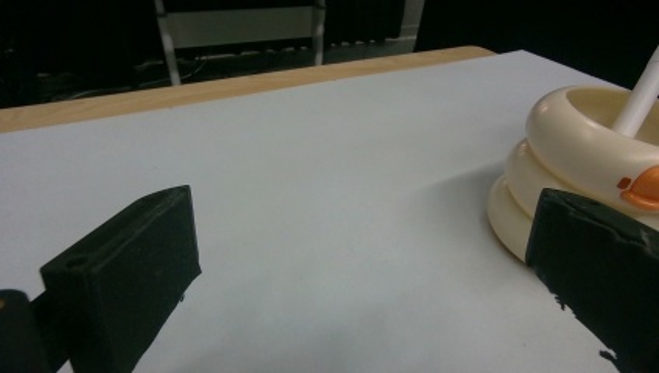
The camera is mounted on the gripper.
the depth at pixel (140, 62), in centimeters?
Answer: Around 171.7 centimeters.
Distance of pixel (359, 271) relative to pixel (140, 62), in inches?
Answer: ~75.9 inches
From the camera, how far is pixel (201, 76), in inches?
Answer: I'd estimate 71.4 inches.
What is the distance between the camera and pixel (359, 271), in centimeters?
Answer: Pixel (359, 271) sits about 21.0 centimeters away.
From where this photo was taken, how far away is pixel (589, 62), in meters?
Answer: Pixel (589, 62) sits about 0.868 meters away.
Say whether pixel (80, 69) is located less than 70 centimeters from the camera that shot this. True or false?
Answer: false
